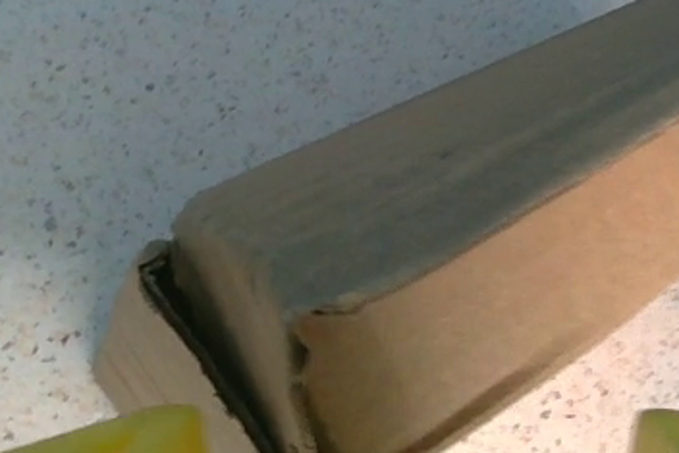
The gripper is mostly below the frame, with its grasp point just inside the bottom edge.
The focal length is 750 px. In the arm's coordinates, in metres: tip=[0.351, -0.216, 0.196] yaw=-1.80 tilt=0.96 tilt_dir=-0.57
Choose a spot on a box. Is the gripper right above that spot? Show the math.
Box: at (350, 301)
Where the gripper would land: (384, 449)
Gap right in the image: about -0.010 m
Gap up in the image: about 0.017 m
Image right, in the arm's axes = (cos(yaw), sin(yaw)) = (cos(-1.80), sin(-1.80)) = (-0.227, -0.974)
Image up, in the arm's axes = (-sin(yaw), cos(yaw)) = (0.974, -0.227)
Move = gap right * image right + gap up * image up = -0.010 * (-0.227, -0.974) + 0.017 * (0.974, -0.227) = (0.019, 0.006) m
Goal = tip + move = (0.351, -0.216) + (0.019, 0.006) = (0.370, -0.210) m
Distance to move = sqrt(0.019^2 + 0.006^2) = 0.01992 m
Lined up (within 0.02 m)? 0.01992 < 0.02, so yes
